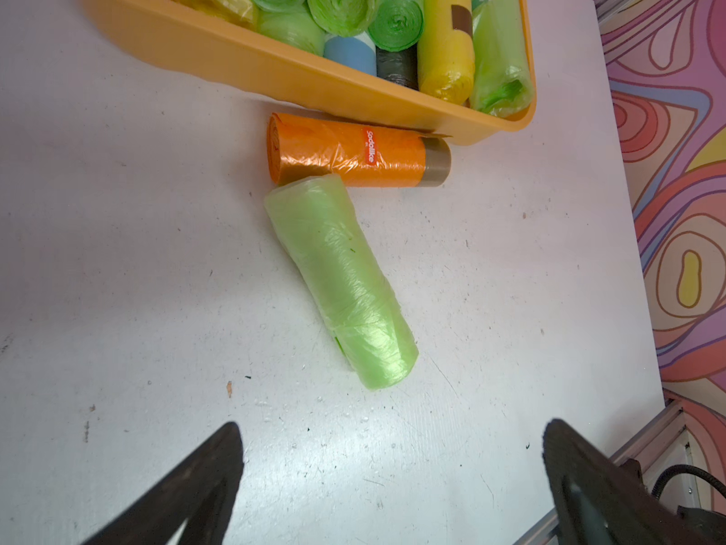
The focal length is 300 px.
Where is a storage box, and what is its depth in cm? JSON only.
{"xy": [168, 35], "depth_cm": 15.6}
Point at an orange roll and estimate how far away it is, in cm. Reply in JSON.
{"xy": [374, 156], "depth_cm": 22.8}
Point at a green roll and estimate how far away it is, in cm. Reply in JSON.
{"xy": [311, 210], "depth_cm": 18.7}
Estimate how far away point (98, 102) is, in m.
0.180
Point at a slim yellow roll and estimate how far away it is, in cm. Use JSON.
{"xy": [447, 57], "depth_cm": 22.3}
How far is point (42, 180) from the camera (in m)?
0.164
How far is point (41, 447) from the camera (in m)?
0.153
